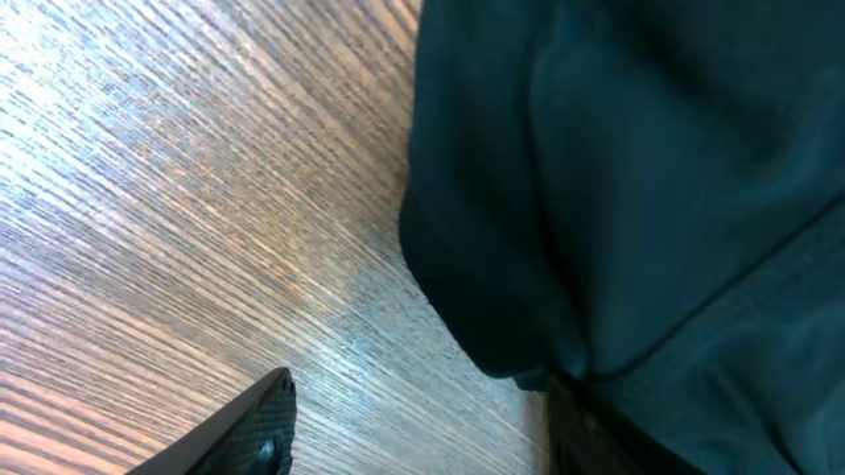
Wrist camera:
How much up-down offset separates the dark garment seen at <623, 223> from the TCP's approach line in the tool frame? Answer in metres. Roughly is fine. Return JSON. Count up as positive.
=> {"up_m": 0.03}
The dark garment seen at <623, 223> — depth? Answer in metres. Roughly is fine. Return JSON.
=> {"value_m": 0.11}
